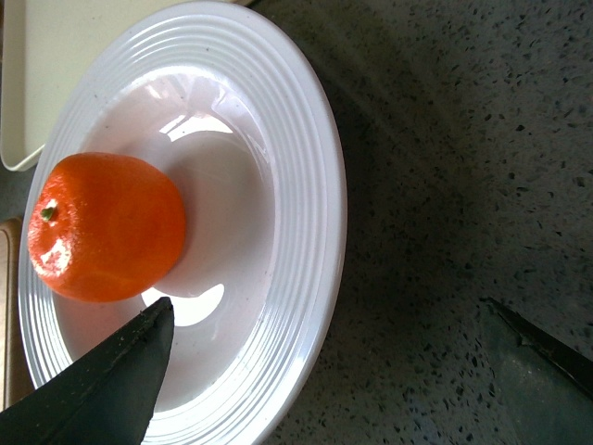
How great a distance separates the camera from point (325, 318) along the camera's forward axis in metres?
0.115

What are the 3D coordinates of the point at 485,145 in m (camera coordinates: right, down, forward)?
(0.066, -0.029, 0.128)

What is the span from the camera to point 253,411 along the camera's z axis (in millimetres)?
126

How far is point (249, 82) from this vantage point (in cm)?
14.9

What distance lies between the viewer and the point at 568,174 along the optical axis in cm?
11.5

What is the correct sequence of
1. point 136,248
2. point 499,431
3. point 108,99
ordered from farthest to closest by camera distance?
1. point 108,99
2. point 136,248
3. point 499,431

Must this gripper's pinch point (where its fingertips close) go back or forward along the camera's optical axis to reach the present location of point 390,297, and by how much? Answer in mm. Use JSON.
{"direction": "forward", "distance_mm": 40}

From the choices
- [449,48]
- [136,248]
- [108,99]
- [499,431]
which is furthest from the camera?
[108,99]

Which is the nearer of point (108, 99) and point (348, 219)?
point (348, 219)

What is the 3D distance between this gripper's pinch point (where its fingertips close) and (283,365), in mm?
34

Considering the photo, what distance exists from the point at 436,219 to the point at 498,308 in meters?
0.044

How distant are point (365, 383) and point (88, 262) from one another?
12.3 centimetres

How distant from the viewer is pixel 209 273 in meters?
0.181

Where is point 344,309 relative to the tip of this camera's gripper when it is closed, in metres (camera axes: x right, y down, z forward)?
(0.011, 0.011, 0.050)

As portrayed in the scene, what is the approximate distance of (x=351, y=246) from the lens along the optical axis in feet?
0.489

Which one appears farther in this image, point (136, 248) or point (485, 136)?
point (136, 248)

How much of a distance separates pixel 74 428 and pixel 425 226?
0.386ft

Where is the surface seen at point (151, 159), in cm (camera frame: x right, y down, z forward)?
(-8.4, -3.9, 21.2)

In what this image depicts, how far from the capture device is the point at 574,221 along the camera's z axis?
114 mm

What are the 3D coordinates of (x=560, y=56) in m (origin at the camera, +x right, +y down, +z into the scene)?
(0.086, -0.056, 0.120)

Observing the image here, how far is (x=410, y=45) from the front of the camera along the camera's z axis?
0.147 metres

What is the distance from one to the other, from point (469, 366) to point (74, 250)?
158mm

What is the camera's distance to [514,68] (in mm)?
126

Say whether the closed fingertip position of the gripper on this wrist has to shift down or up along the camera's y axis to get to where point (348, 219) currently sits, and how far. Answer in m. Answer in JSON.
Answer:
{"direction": "up", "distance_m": 0.026}

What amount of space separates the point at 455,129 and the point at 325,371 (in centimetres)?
10.7

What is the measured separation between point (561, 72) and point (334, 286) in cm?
10.1

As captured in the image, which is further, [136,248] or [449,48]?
[136,248]
